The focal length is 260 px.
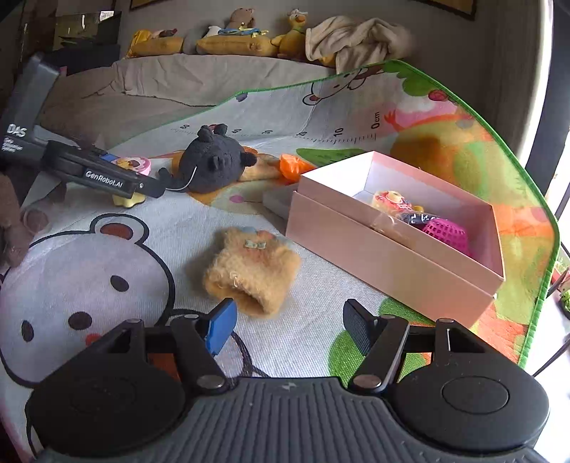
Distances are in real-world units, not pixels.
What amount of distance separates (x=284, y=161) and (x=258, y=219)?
11.4cm

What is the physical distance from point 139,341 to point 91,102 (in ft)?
5.869

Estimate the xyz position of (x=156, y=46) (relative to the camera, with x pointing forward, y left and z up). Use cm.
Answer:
(119.7, 83.9, 123.3)

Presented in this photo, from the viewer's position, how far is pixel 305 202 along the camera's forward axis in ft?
0.759

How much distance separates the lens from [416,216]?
29.8 centimetres

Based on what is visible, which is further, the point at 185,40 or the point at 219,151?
the point at 185,40

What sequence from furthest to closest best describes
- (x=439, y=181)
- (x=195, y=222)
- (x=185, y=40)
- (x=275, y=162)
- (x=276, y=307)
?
(x=185, y=40) > (x=275, y=162) > (x=439, y=181) > (x=195, y=222) > (x=276, y=307)

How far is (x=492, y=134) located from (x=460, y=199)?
167 mm

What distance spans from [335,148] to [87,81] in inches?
78.13

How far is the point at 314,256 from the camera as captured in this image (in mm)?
246

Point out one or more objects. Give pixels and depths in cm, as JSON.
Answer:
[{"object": "pink basket", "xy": [446, 229], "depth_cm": 26.1}, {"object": "colourful play mat", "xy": [106, 267], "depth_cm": 18.3}, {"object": "tan furry paw glove", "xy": [252, 272], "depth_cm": 18.0}, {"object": "crumpled cloth", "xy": [356, 39], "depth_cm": 76.9}, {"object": "pink box", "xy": [392, 245], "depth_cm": 19.4}]

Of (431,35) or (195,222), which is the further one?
(431,35)

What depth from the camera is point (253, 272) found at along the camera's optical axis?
0.180 m

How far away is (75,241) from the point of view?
0.639 feet

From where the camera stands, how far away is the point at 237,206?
0.967 ft

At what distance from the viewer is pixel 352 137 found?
21.55 inches

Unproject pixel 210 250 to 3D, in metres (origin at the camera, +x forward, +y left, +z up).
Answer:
(0.228, 0.069, -0.009)

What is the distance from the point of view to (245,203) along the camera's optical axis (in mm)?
302
